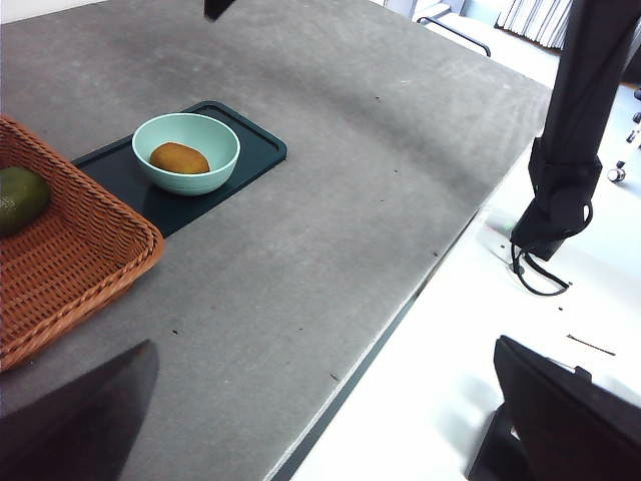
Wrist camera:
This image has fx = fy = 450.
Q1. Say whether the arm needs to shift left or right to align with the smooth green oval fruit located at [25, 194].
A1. The smooth green oval fruit located at [25, 194]? left.

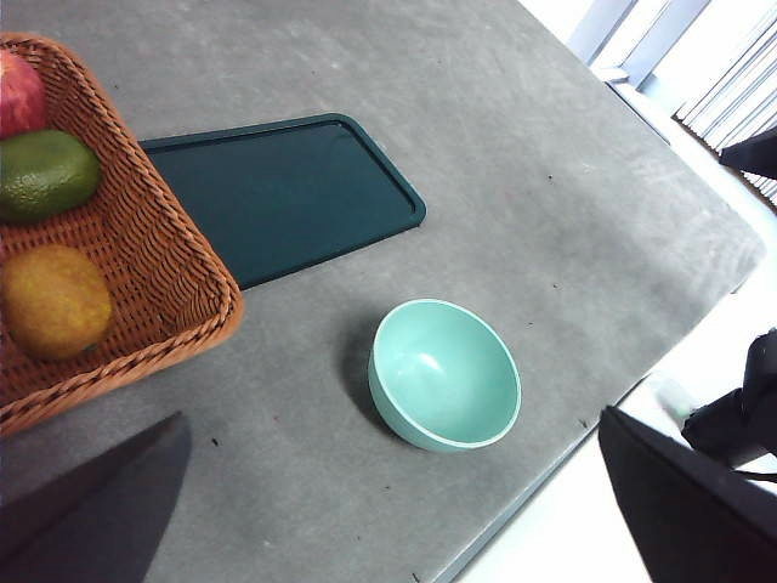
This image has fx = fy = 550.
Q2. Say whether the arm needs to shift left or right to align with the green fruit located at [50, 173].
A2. The green fruit located at [50, 173]? left.

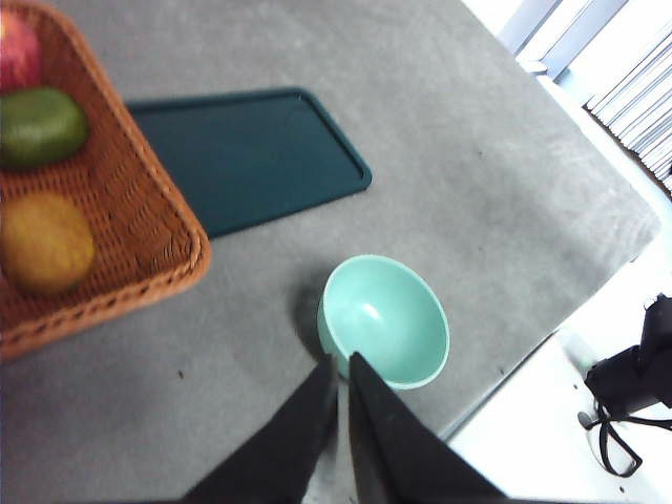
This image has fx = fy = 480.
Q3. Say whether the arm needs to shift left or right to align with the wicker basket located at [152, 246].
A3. The wicker basket located at [152, 246]? left.

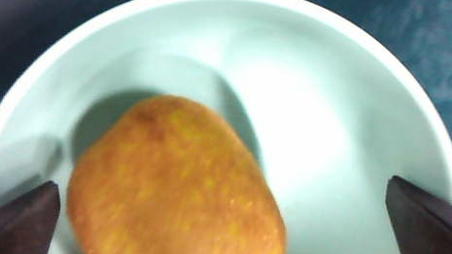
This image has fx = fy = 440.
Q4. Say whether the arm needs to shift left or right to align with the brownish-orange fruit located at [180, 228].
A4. The brownish-orange fruit located at [180, 228]? left.

